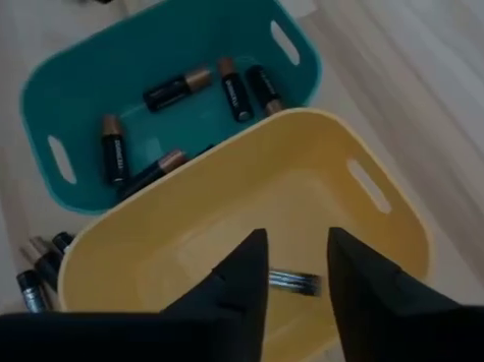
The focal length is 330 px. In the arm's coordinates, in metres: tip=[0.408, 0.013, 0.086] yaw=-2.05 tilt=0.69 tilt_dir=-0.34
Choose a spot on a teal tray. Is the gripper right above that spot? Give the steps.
Teal tray: at (151, 61)
Going straight down, the gripper lands at: (294, 265)
Offset right in the picture ≈ -0.091 m
Offset up in the picture ≈ 0.130 m
Picture right, in the arm's axes = (cos(yaw), sin(yaw)) = (cos(-2.05), sin(-2.05)) = (-0.461, -0.887)
Picture up, in the arm's axes = (-sin(yaw), cos(yaw)) = (0.887, -0.461)
Move = offset right × picture right + offset up × picture up = -0.091 × (-0.461, -0.887) + 0.130 × (0.887, -0.461) = (0.157, 0.021) m
Target = tip + move = (0.408, 0.013) + (0.157, 0.021) = (0.565, 0.034) m
Length of the move = √(0.157² + 0.021²) = 0.158 m
Lined up (within 0.02 m)? 0.158 ≥ 0.02, so no
